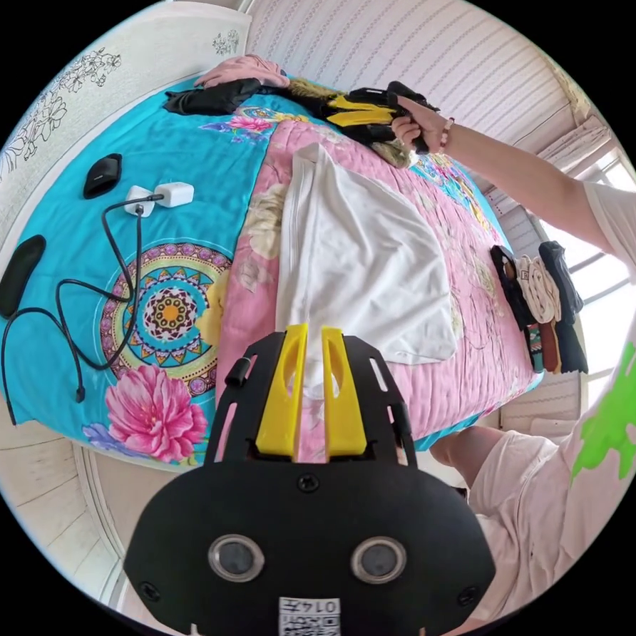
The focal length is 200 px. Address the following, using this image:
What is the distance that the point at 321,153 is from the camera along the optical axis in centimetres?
39.0

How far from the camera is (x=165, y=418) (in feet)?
0.613

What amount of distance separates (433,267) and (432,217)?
36.9 centimetres

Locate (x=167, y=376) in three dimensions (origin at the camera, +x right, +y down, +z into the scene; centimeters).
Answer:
(-18.6, 7.0, 19.9)

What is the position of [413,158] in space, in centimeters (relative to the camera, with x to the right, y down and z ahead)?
(39.1, -65.5, 61.7)

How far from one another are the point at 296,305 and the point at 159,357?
191mm

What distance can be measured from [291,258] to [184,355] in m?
0.195

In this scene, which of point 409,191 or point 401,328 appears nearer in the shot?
point 401,328

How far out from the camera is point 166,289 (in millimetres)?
225

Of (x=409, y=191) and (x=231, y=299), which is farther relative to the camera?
(x=409, y=191)

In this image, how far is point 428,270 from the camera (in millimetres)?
394

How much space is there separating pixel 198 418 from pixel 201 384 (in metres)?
0.043

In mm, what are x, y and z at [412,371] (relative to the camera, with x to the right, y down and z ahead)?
(177, 99, 343)

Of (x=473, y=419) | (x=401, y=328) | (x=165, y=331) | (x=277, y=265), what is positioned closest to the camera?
(x=165, y=331)

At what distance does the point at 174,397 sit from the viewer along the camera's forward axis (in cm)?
19.6

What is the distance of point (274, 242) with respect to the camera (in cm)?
29.6

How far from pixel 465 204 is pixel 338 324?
1.338 meters

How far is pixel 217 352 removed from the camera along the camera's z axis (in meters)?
0.232

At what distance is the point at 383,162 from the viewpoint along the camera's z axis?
2.062 ft

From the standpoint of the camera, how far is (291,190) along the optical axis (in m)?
0.360

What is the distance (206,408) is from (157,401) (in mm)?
66

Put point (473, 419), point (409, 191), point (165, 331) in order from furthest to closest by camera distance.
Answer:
point (409, 191), point (473, 419), point (165, 331)
